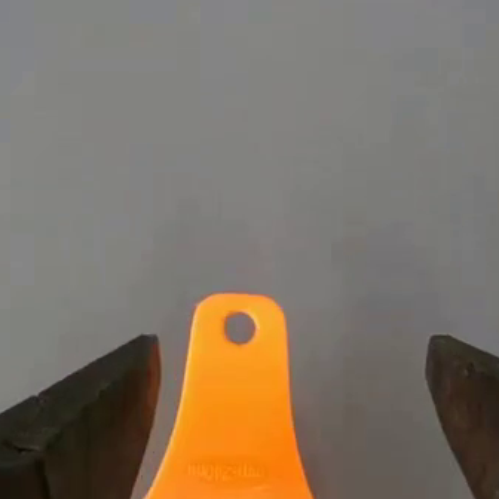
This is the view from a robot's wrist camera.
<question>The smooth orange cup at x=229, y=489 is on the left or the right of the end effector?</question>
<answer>That's left.</answer>
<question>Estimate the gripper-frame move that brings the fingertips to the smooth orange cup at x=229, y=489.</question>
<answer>The gripper should go 16 mm to the left, 44 mm down and 5 mm forward.</answer>
